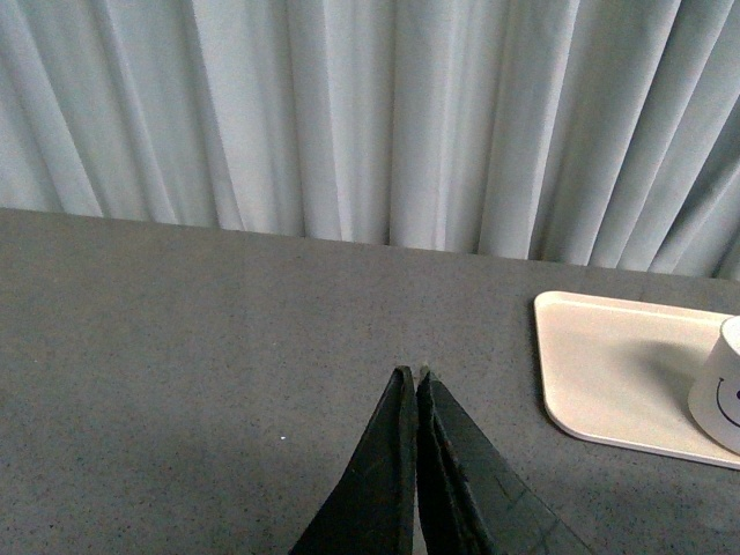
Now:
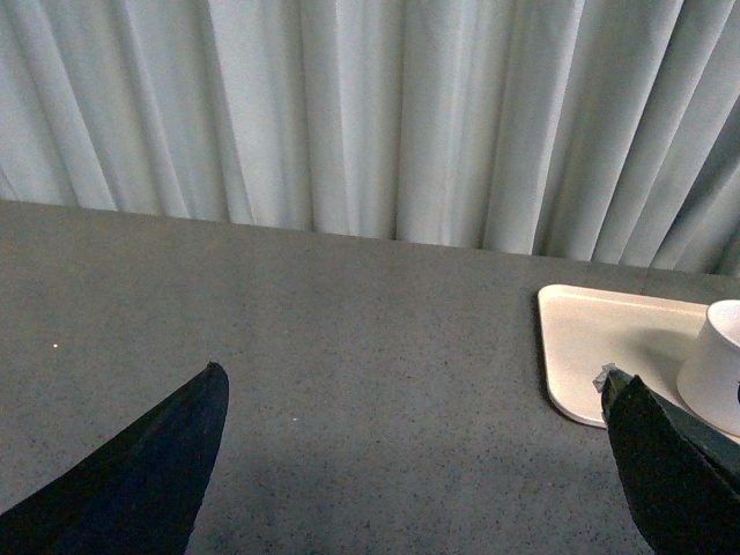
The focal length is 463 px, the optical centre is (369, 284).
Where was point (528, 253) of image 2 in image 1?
[525, 258]
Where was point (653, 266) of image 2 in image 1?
[652, 270]
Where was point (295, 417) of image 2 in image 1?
[283, 436]
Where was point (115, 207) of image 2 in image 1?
[101, 213]
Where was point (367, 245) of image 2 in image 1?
[359, 251]
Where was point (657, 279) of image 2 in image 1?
[656, 283]
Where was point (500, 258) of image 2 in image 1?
[495, 263]
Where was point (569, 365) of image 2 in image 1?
[567, 379]
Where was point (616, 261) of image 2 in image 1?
[614, 265]
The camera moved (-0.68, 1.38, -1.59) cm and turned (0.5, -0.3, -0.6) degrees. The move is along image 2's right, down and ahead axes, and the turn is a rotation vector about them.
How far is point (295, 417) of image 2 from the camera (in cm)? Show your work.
Same point in image 1: (283, 436)
Lens distortion: small
Without the rotation = (283, 436) rotated by (-0.5, 0.3, 0.6) degrees = (284, 439)
Disparity in y = 439 − 417 = 22 px
Pixels from centre = 439 − 284 = 155 px
Depth = (focal length × move down − pixels from centre × move ahead) ÷ disparity = (463 × 1.38 − 155 × (-1.59)) ÷ 22 = (638.94 − (-246.45)) ÷ 22 = 885.39 ÷ 22 = 40.2 cm
